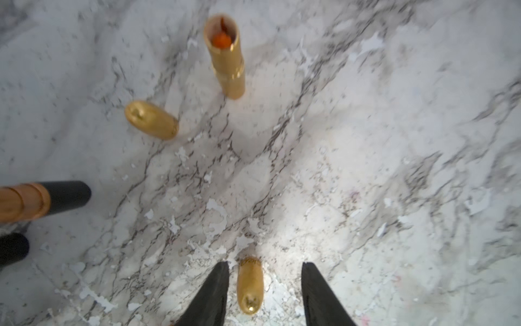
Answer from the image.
Query: Could you work out the full three-part move from my fingertips to the uncapped gold lipstick?
Result: left 1.7 centimetres, up 9.3 centimetres, forward 3.9 centimetres
